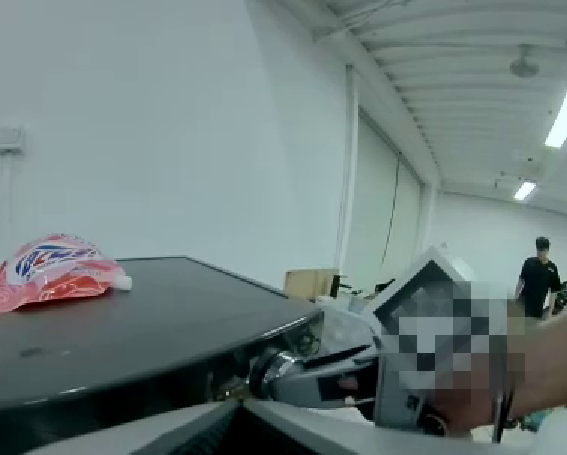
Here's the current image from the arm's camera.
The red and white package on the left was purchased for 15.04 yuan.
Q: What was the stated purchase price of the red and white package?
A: 15.04 yuan
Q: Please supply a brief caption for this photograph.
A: Dark table in a white-walled workspace
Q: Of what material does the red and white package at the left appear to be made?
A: Flexible plastic
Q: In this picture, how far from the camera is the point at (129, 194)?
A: 28.3 inches
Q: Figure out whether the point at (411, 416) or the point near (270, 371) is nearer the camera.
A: the point at (411, 416)
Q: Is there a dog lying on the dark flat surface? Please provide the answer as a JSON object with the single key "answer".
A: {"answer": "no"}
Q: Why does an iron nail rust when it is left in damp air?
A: The iron reacts with oxygen and water to form hydrated iron oxide, which is known as rust.
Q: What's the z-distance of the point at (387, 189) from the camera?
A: 109.9 inches
